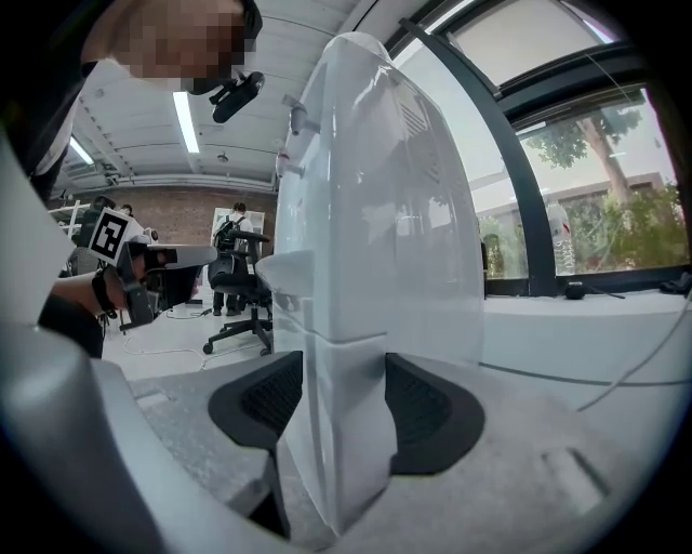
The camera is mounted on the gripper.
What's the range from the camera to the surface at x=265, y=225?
326.9 cm
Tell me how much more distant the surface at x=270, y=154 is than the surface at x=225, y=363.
181.9 cm
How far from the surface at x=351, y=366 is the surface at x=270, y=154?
362.7 cm
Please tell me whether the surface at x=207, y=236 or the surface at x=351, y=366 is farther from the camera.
the surface at x=207, y=236
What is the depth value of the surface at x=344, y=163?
10.1 cm
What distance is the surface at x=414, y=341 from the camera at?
12.0 cm
